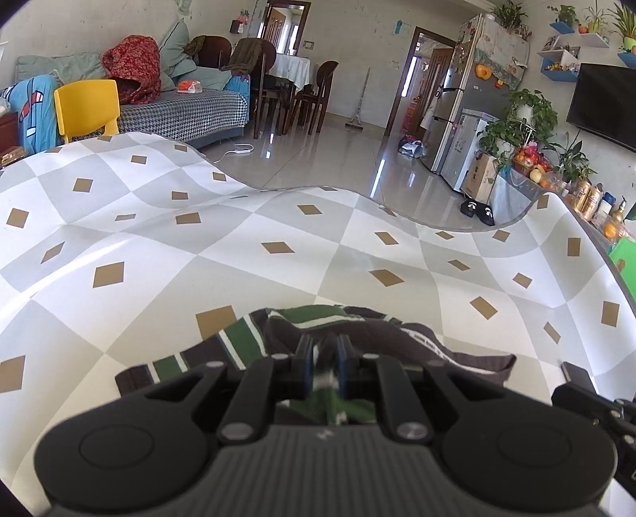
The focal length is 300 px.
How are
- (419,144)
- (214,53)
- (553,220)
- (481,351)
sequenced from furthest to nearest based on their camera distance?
(419,144) → (214,53) → (553,220) → (481,351)

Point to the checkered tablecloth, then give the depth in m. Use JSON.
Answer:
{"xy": [278, 199], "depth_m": 0.625}

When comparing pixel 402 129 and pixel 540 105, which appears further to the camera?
pixel 402 129

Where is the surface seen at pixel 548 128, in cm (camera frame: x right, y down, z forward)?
(165.3, -107.2, 152.1)

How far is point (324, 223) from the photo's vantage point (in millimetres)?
591

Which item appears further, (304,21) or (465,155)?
(304,21)

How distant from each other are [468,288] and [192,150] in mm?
871

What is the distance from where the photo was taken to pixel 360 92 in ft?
13.389

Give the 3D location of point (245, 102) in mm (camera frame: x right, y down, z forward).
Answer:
(-588, -1268, 1875)

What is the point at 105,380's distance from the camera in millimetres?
204

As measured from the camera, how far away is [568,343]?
0.412 m

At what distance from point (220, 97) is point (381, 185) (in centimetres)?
123.5

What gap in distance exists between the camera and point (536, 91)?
4.957ft

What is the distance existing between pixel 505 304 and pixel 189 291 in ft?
1.660

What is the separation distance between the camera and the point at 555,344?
0.404 m

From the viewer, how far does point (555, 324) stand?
1.499ft

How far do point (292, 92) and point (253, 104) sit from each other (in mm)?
433

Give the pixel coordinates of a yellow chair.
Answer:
(85, 107)

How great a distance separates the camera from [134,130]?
88.4cm
